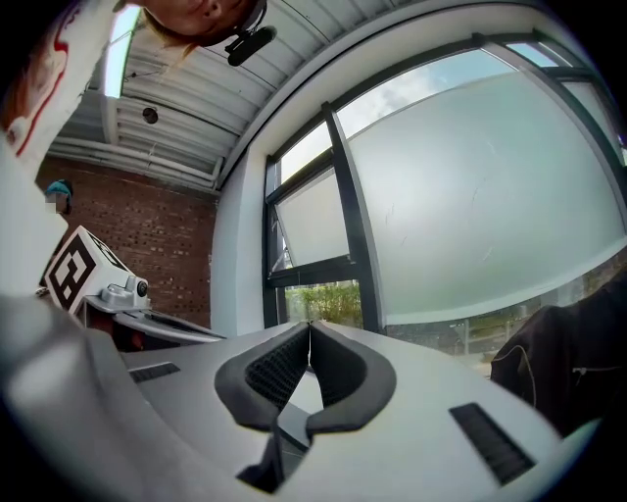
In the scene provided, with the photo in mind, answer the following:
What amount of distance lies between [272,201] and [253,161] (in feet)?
1.97

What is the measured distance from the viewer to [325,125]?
1.17 m

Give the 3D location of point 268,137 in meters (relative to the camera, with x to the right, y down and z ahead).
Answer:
(-0.483, -1.264, 1.424)

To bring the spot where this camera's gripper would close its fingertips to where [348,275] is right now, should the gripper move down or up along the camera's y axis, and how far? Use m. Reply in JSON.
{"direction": "down", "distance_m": 0.090}

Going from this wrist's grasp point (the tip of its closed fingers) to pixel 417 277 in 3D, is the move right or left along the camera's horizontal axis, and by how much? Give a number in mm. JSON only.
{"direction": "right", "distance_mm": 510}

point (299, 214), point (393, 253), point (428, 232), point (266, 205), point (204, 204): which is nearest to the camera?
point (428, 232)

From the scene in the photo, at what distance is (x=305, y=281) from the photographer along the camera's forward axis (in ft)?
3.25

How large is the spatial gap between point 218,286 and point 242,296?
58.0cm

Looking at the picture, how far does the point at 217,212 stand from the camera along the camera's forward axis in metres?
2.11

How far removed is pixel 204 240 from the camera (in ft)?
6.27

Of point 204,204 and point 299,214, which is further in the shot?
point 204,204

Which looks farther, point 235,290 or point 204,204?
point 204,204

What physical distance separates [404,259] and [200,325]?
238.9 centimetres

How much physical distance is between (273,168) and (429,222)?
1709mm

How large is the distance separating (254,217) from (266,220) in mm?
129

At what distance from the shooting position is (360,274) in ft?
2.33

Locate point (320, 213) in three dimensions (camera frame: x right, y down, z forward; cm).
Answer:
(7.3, -27.6, 113.1)

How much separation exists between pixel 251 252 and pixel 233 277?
0.27 metres

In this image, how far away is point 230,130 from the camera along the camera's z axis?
1.49 meters

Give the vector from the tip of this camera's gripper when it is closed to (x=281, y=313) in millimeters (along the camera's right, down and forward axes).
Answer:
(-268, 544, 1188)

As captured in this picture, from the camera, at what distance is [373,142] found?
0.83 m

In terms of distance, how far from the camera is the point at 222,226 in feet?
5.38

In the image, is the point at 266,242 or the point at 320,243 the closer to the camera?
the point at 320,243

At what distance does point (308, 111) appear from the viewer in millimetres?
1168

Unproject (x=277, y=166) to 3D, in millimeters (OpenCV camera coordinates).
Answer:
(-413, -1013, 1661)

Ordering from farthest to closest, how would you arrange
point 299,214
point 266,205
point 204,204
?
1. point 204,204
2. point 266,205
3. point 299,214

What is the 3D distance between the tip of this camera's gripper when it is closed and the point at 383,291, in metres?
0.73
